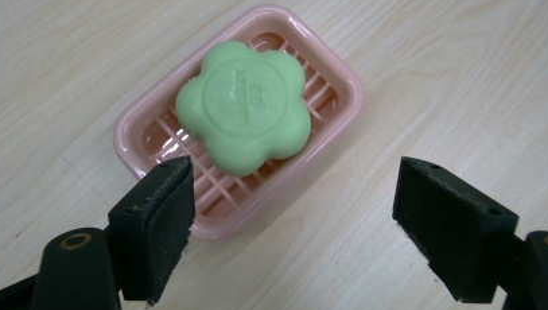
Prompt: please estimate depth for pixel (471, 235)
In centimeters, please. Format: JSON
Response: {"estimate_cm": 6.8}

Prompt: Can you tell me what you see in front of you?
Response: A green flower-shaped bar of soap sits in a pink slotted soap dish on a light wood-grain surface, with two black gripper fingers at the edges of the view.

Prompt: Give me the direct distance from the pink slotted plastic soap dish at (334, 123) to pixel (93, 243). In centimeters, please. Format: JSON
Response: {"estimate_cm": 12.2}

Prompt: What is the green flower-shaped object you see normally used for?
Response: Washing hands or body

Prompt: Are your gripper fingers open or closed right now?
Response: Open

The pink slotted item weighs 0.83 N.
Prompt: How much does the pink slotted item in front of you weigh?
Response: The pink slotted item weighs 0.83 N.

